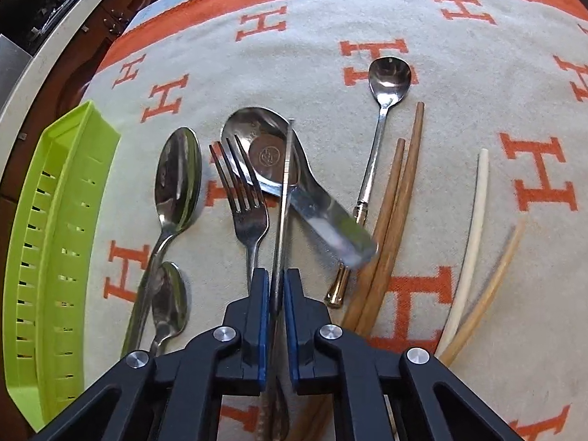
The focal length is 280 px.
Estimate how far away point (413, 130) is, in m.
0.130
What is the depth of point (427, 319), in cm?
10.4
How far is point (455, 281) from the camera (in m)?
0.105
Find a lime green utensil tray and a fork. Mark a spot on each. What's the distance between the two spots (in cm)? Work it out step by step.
Lime green utensil tray: at (50, 245), depth ~ 15.7 cm
Fork: at (246, 202), depth ~ 14.9 cm
Gap in the image plane ~ 15.2 cm
Depth gap = 15.7 - 14.9 = 0.8 cm
Total distance = sqrt(gap in the image plane**2 + depth gap**2) = sqrt(15.2**2 + 0.8**2) = 15.2 cm
